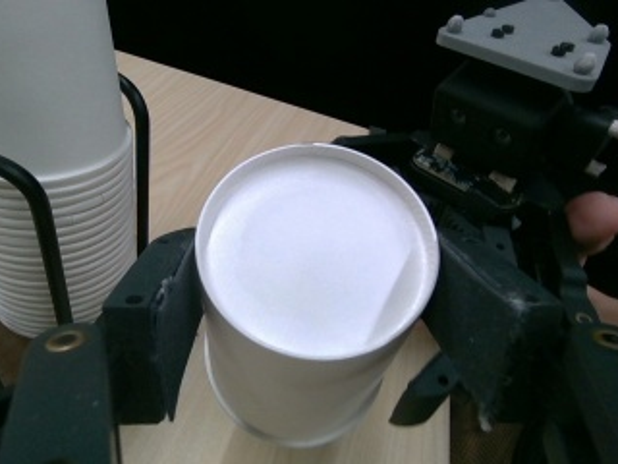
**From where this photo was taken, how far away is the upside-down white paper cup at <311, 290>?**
Approximately 87 mm

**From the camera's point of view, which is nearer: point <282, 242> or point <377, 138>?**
Point <282, 242>

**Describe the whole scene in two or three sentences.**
A dark gripper is positioned around a white paper cup on a light wood-grain surface. To the left, a stack of white cups stands in a black wire holder. Part of a person's hand is visible at the right edge, and the background is dark.

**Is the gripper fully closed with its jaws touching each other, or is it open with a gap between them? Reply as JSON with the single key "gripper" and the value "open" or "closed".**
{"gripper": "open"}

